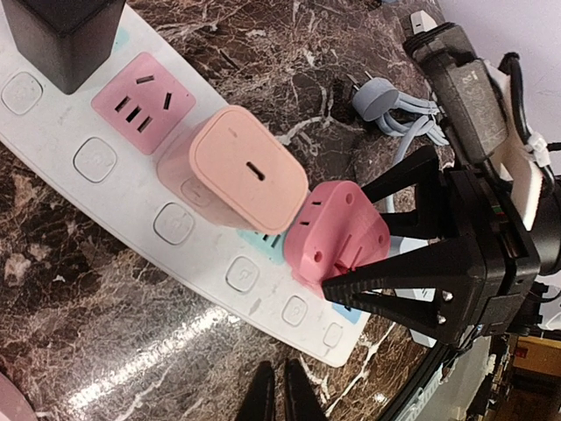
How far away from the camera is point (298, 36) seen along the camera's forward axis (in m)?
0.194

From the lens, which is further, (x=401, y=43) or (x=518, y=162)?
(x=401, y=43)

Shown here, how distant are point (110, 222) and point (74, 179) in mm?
22

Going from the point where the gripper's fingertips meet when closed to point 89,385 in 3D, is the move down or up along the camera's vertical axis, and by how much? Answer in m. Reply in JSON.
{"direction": "down", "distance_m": 0.038}

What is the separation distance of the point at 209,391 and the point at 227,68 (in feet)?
0.648

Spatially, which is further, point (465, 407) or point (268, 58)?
point (465, 407)

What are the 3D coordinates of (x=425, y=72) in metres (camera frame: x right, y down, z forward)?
(0.055, -0.050, 0.090)

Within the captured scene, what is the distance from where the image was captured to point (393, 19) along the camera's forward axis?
0.276 meters

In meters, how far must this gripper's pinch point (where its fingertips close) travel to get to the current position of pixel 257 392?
0.024

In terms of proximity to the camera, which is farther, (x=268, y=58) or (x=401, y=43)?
(x=401, y=43)

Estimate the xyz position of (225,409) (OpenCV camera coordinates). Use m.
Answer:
(-0.032, 0.132, 0.170)

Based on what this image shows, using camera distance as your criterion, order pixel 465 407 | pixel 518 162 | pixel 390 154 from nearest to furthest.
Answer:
pixel 518 162
pixel 390 154
pixel 465 407

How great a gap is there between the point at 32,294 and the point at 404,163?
21.6 centimetres

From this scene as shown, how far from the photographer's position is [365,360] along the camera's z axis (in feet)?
0.845

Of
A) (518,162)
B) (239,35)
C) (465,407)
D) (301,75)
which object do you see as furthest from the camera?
(465,407)

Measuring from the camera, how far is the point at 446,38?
0.275 ft

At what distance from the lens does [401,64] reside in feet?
0.923

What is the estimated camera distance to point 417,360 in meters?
0.335

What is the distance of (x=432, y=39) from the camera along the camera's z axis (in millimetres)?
87

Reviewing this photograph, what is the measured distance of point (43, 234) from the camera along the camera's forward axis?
110 mm

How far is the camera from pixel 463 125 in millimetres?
96

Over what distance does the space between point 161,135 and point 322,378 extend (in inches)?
8.63

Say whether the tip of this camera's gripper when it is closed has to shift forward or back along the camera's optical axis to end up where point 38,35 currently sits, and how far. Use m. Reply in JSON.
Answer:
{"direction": "back", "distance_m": 0.038}

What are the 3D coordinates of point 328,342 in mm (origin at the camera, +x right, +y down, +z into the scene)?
(35, 84, 178)

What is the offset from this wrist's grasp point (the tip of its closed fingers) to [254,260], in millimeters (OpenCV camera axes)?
(-11, -30, 51)

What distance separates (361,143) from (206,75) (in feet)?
0.456

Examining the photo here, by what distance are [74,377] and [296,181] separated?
147 millimetres
